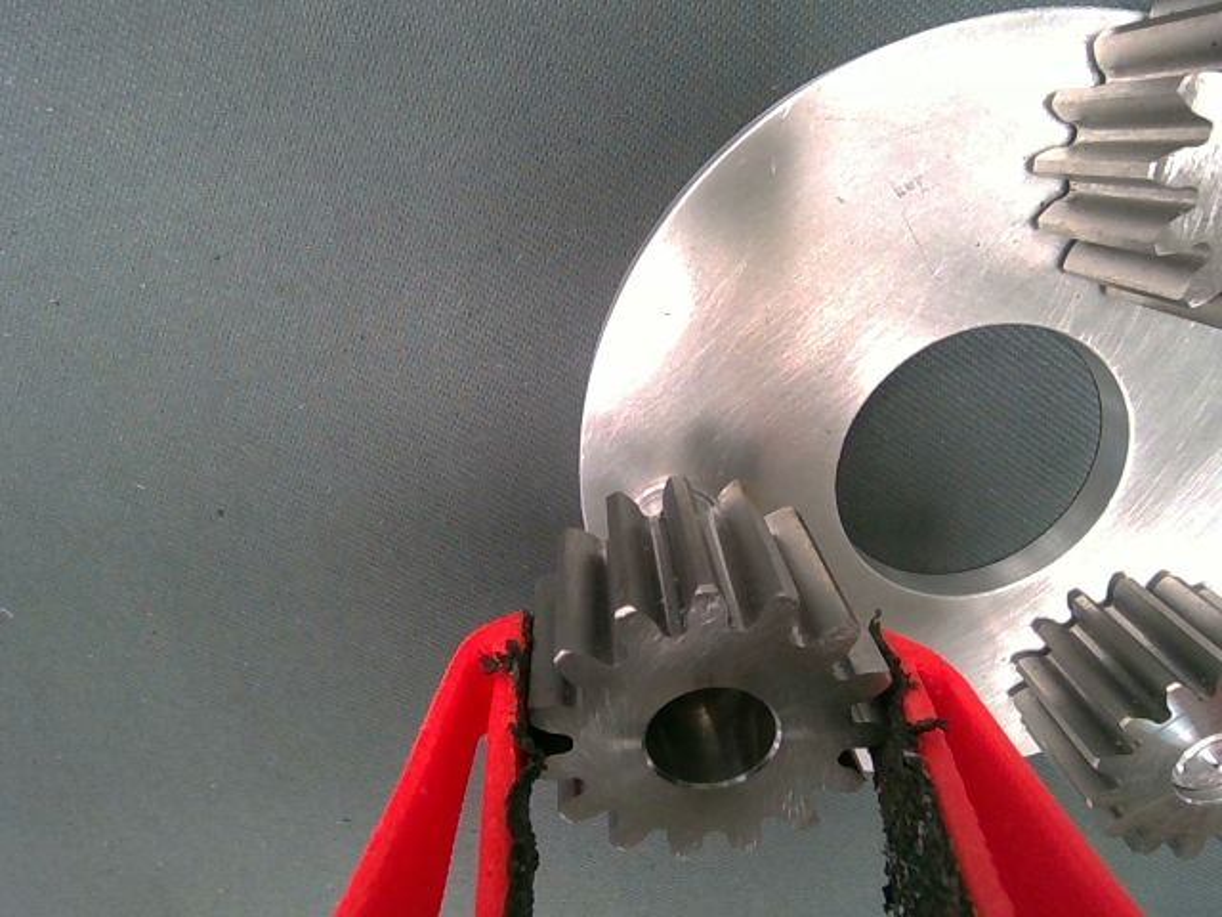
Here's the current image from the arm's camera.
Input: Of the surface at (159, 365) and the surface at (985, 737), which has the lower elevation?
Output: The one that's lower is the surface at (159, 365).
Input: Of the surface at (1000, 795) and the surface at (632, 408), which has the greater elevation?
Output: Of the surface at (1000, 795) and the surface at (632, 408), the surface at (1000, 795) is higher.
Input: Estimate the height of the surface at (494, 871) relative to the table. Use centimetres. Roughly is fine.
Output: Measured up from the table, the surface at (494, 871) is at 8 cm.
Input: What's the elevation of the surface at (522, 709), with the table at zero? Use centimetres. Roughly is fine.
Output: Relative to the table, the height of the surface at (522, 709) is 6 cm.
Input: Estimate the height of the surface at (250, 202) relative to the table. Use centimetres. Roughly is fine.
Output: The surface at (250, 202) is 0 cm above the table.
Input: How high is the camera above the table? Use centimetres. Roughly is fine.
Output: The camera is 13 cm above the table.
